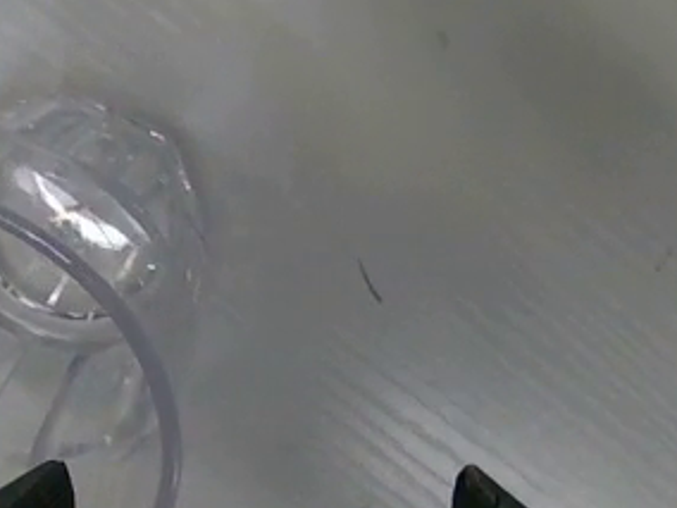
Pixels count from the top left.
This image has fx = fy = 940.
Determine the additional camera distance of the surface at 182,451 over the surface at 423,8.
4.1 cm

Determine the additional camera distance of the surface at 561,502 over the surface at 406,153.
3.4 cm

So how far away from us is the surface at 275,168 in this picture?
21.8 cm

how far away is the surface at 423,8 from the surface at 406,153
3.1 cm

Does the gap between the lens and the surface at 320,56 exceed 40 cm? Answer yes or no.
No

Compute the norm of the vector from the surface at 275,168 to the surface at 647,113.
8.2 cm

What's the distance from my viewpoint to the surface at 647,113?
21.0 cm

